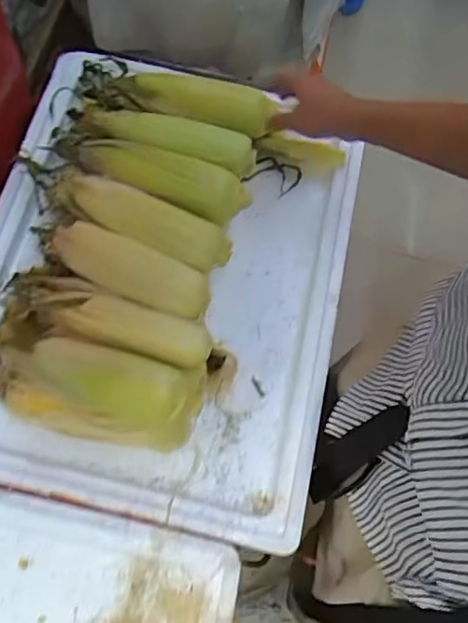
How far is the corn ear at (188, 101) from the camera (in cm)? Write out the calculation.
Edges: (109, 80), (270, 119)
Physical size ≈ 22.1 cm
Apparent size = sqrt((270 - 109)^2 + (119 - 80)^2) = 166 px
Focal length ≈ 570 px
Distance = focal length * physical size / apparent size = 570 * 22.1 / 166 = 75.9 cm
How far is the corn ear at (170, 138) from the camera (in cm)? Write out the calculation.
Edges: (86, 112), (255, 163)
Physical size ≈ 22.1 cm
Apparent size = sqrt((255 - 86)^2 + (163 - 112)^2) = 177 px
Distance = focal length * physical size / apparent size = 570 * 22.1 / 177 = 71.2 cm
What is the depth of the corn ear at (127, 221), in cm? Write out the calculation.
Edges: (20, 161), (229, 241)
Physical size ≈ 26.6 cm
Apparent size = sqrt((229 - 20)^2 + (241 - 161)^2) = 224 px
Distance = focal length * physical size / apparent size = 570 * 26.6 / 224 = 67.7 cm
